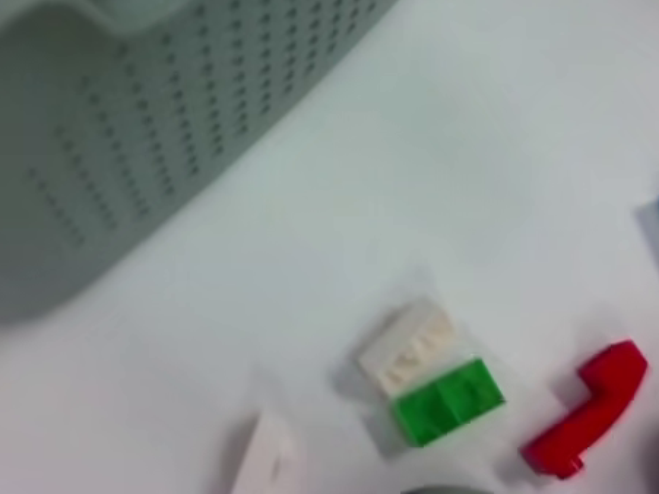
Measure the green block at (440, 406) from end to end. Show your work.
Real span ≈ 3.3 cm
Edge pixels: (402, 427), (493, 379)
Span in the image = √((493 - 402)² + (427 - 379)²) = 103 px
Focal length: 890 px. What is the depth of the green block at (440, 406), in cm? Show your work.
Depth = focal length × real span / span in the image = 890 × 3.3 / 103 = 28.5 cm
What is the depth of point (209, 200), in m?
0.321
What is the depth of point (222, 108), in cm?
25.7
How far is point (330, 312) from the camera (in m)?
0.306
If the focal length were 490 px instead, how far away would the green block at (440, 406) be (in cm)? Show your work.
Depth = focal length × real span / span in the image = 490 × 3.3 / 103 = 15.7 cm
